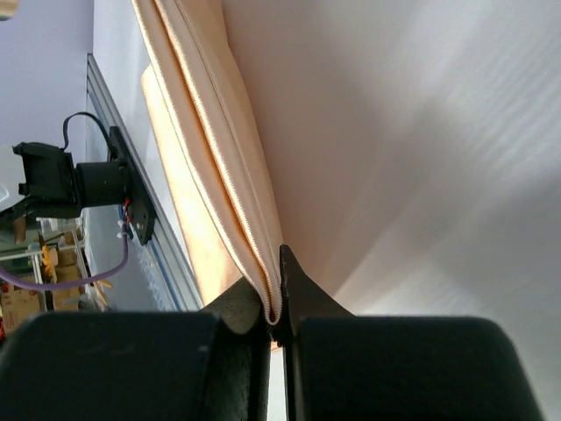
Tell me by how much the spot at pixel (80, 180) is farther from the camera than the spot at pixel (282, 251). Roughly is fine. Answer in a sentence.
Along the optical axis, the spot at pixel (80, 180) is offset behind the spot at pixel (282, 251) by 0.31 meters.
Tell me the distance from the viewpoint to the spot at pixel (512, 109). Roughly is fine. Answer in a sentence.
The distance between the lens and the spot at pixel (512, 109) is 0.12 meters.
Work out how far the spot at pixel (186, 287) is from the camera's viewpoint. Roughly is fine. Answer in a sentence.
The camera is separated from the spot at pixel (186, 287) by 0.39 meters.
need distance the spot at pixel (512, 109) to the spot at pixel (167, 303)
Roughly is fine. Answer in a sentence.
The estimated distance from the spot at pixel (167, 303) to the spot at pixel (512, 109) is 0.42 meters.
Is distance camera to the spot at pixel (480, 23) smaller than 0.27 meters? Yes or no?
yes
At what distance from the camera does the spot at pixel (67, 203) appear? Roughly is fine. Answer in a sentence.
The depth of the spot at pixel (67, 203) is 0.43 meters.
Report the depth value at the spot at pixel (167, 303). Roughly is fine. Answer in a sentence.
The spot at pixel (167, 303) sits 0.43 meters from the camera.
